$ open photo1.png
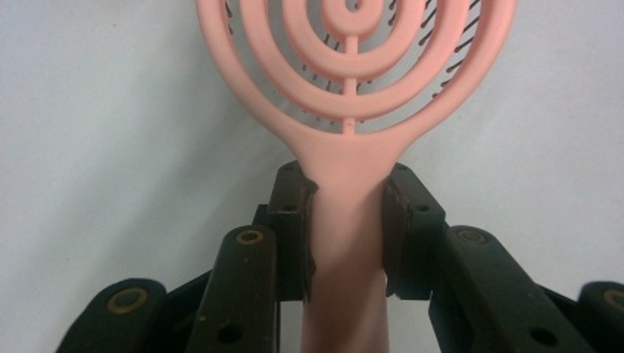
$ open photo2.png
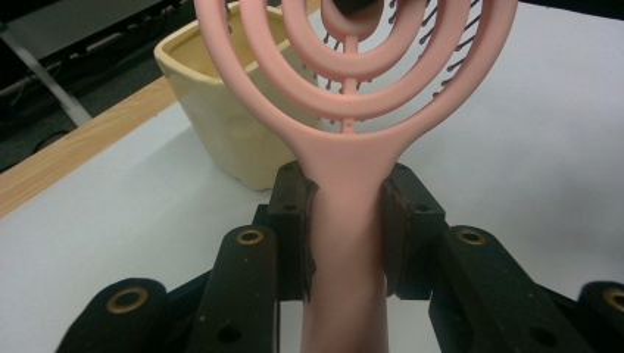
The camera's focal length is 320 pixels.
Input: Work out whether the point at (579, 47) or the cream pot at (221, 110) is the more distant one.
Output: point at (579, 47)
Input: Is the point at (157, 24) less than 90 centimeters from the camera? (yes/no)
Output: no
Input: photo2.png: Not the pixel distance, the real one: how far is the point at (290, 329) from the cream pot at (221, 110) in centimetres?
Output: 14.0
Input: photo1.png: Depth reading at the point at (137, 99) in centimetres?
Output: 14.1
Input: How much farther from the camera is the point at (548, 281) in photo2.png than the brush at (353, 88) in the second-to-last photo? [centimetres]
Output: 12.6
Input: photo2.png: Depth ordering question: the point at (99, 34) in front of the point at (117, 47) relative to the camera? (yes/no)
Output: yes
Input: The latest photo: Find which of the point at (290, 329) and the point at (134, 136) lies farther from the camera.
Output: point at (134, 136)
